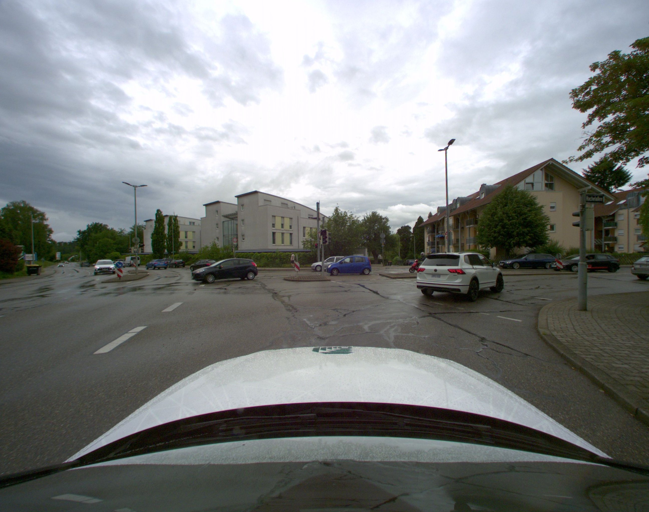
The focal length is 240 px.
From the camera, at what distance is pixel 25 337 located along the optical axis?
5.02m

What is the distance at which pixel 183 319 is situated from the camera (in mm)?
6202

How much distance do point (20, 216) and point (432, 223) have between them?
392 ft

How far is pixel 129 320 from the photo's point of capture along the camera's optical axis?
20.3 feet

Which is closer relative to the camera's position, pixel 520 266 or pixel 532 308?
pixel 532 308

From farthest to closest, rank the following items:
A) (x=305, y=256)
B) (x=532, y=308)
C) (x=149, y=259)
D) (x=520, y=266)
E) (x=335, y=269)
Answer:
(x=149, y=259), (x=305, y=256), (x=520, y=266), (x=335, y=269), (x=532, y=308)

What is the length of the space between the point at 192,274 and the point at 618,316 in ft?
96.3

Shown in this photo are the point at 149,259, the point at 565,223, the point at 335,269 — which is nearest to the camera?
the point at 335,269

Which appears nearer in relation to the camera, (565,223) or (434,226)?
(565,223)

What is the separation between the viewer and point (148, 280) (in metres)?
19.9

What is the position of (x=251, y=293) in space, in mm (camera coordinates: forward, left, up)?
(10550, 3374, -1678)

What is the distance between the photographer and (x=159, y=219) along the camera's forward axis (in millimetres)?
58481

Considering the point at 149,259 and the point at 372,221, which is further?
the point at 149,259

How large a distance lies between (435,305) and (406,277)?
8243mm

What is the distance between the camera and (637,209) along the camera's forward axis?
278 inches

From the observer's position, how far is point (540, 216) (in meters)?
26.3

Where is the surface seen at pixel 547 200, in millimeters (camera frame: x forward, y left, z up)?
(31237, -28151, 6845)

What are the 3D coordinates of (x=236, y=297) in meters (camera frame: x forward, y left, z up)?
(9.63, 3.65, -1.66)

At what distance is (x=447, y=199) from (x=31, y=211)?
393 ft

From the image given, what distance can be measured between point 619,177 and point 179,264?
109 meters

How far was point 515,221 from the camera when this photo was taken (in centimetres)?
2631

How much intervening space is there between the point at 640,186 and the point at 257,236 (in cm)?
4111

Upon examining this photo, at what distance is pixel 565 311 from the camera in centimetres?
636
